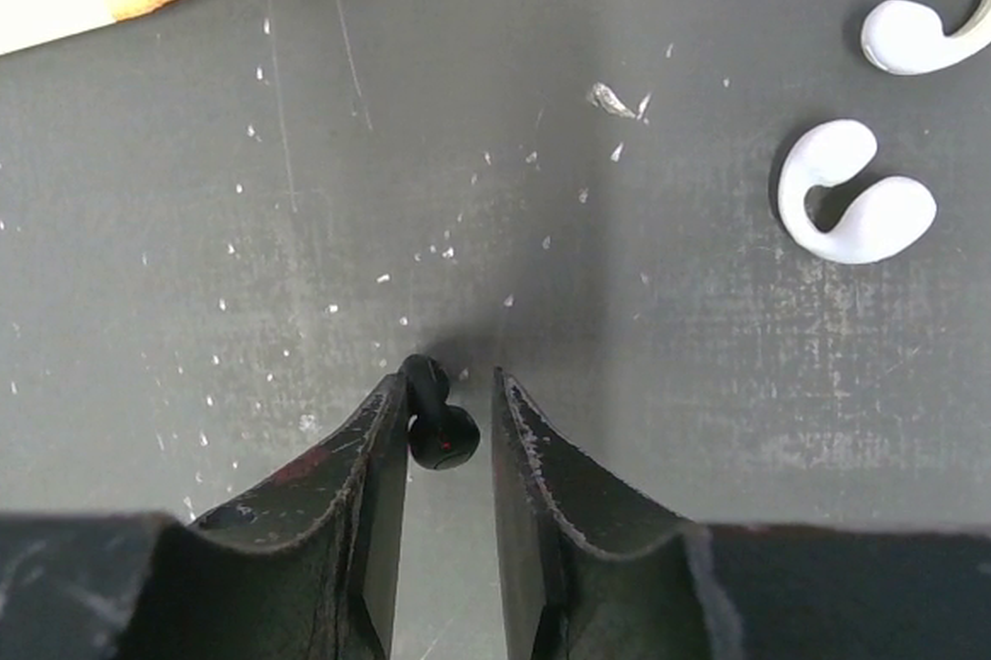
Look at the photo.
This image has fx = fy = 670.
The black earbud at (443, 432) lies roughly 1.0 cm from the fingertips.
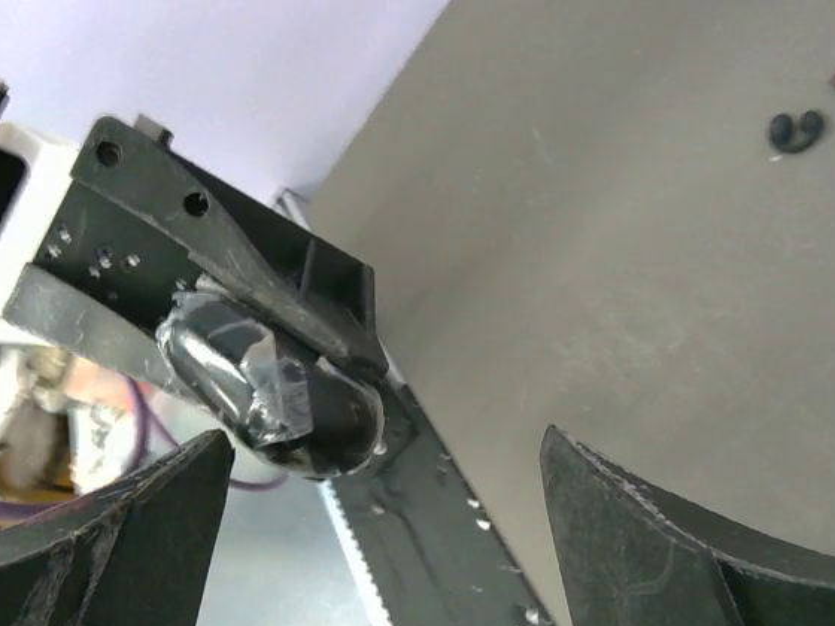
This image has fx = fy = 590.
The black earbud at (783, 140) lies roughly 32.9 cm from the fingertips.
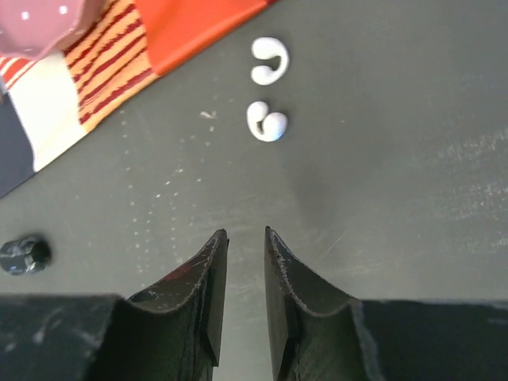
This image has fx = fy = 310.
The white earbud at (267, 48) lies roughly 11.7 cm from the fingertips.
